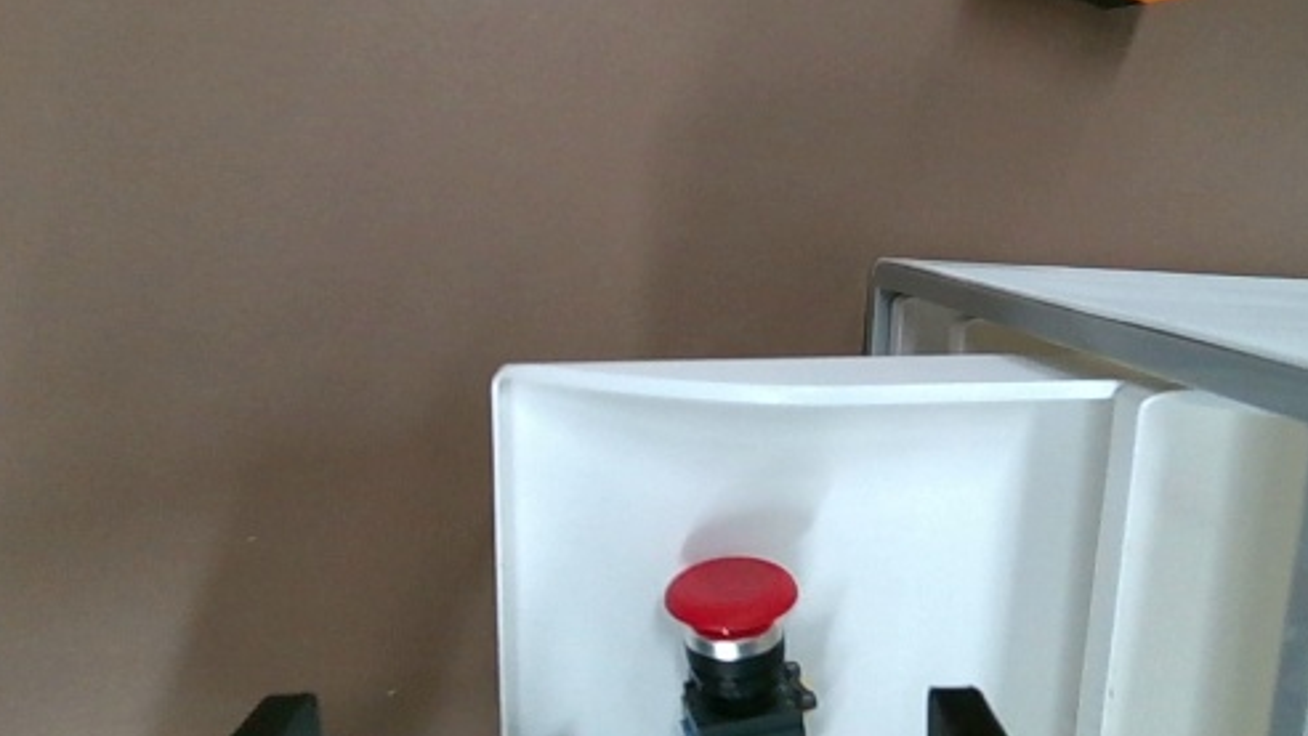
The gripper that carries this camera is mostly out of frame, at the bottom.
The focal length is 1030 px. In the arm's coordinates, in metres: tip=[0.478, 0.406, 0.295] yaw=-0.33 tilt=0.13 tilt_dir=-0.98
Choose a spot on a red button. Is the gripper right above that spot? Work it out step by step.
Red button: pixel (729, 596)
Going straight down, the gripper lands at: (600, 464)
Gap right in the image ~ 0.035 m
Gap up in the image ~ -0.037 m
Image right, in the arm's axes = (cos(yaw), sin(yaw)) = (cos(-0.33), sin(-0.33)) = (0.946, -0.324)
Image up, in the arm's axes = (-sin(yaw), cos(yaw)) = (0.324, 0.946)
Move = gap right * image right + gap up * image up = 0.035 * (0.946, -0.324) + (-0.037) * (0.324, 0.946) = (0.021, -0.046) m
Goal = tip + move = (0.478, 0.406) + (0.021, -0.046) = (0.499, 0.360) m
Length of the move = sqrt(0.021**2 + (-0.046)**2) = 0.051 m
Lined up (within 0.02 m)? 0.051 >= 0.02, so no
